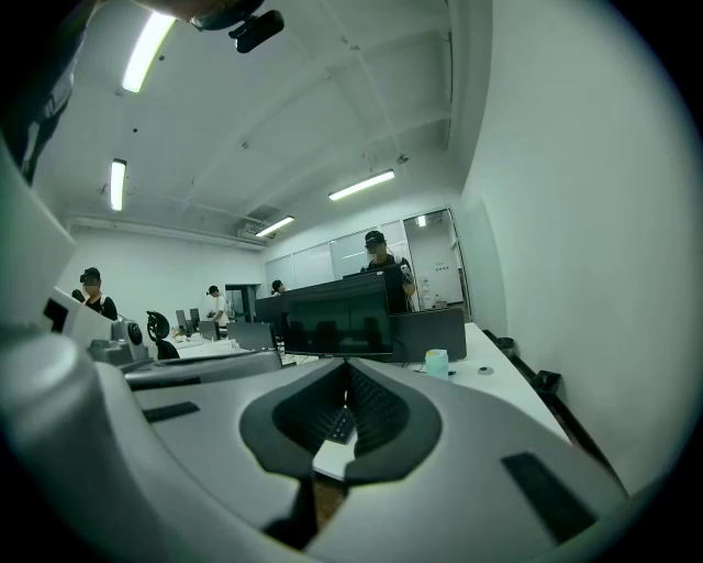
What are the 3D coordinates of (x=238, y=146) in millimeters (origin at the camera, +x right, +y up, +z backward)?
(-1722, 2028, -1858)

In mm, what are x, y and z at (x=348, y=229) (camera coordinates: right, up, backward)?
(-42, 1032, -3396)

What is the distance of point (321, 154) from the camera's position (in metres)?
2.48

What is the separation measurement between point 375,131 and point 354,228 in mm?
1814

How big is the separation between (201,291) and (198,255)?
895 mm

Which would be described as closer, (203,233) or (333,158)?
(333,158)

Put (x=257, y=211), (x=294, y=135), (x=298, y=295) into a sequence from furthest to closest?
(x=257, y=211) → (x=294, y=135) → (x=298, y=295)

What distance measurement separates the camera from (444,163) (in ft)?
8.22

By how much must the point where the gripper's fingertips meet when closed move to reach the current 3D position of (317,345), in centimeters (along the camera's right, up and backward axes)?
(-15.5, -28.0, -67.0)

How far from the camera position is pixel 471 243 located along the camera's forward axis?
2.41 metres

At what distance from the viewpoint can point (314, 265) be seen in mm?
3778

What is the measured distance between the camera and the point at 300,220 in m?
3.95

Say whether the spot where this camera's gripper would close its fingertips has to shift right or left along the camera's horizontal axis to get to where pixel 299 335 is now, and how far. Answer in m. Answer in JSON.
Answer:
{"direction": "left", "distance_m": 0.265}

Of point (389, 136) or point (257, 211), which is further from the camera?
point (257, 211)

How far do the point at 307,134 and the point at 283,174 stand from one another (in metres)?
1.01

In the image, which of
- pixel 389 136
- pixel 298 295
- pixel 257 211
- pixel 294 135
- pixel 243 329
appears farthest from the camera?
pixel 257 211

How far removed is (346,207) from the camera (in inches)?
134.31

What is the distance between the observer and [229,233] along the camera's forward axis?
3871mm

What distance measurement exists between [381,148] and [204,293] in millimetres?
4994

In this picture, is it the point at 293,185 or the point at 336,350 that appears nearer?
the point at 336,350

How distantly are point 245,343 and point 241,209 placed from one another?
3.65 meters

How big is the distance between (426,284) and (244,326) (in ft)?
9.52

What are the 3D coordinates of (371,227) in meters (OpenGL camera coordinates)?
(0.417, 1.016, -3.180)

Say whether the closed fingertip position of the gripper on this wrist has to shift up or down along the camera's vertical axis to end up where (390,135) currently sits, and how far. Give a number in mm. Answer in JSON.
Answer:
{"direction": "up", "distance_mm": 2444}

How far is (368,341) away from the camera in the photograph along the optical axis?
680 millimetres

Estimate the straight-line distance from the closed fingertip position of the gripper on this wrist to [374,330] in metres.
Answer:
0.60

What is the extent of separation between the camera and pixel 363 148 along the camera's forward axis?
2.49 metres
